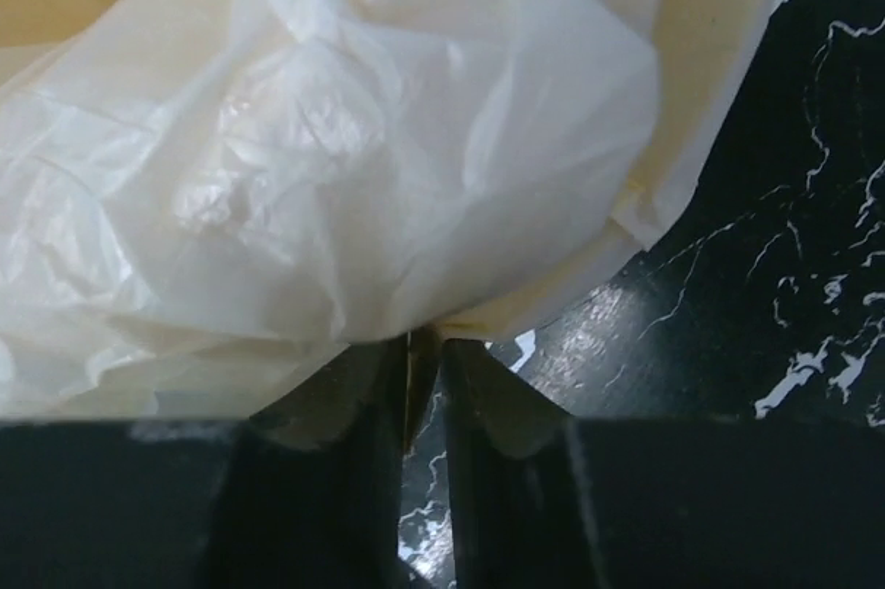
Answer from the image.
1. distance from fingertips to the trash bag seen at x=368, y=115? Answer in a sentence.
The fingertips are 7.9 cm from the trash bag seen at x=368, y=115.
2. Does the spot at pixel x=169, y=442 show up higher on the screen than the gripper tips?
No.
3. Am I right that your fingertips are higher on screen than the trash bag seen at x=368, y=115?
No.
